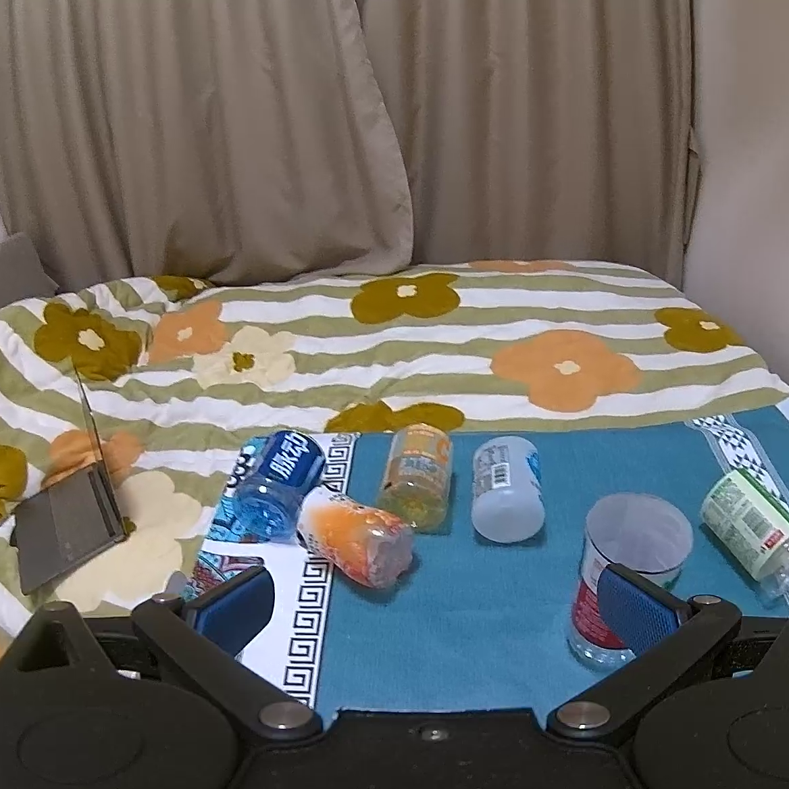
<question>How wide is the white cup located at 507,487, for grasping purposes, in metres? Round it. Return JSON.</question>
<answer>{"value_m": 0.05}</answer>
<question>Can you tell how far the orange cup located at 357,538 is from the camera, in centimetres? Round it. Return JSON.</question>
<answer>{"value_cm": 36}</answer>
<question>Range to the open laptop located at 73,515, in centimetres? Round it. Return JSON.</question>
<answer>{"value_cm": 69}</answer>
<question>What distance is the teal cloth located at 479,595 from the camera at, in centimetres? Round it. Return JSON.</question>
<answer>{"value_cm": 38}</answer>
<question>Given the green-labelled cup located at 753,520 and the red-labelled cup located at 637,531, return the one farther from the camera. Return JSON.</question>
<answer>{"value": "green-labelled cup"}</answer>
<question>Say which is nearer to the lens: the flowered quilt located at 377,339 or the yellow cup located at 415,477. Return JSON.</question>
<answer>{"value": "yellow cup"}</answer>
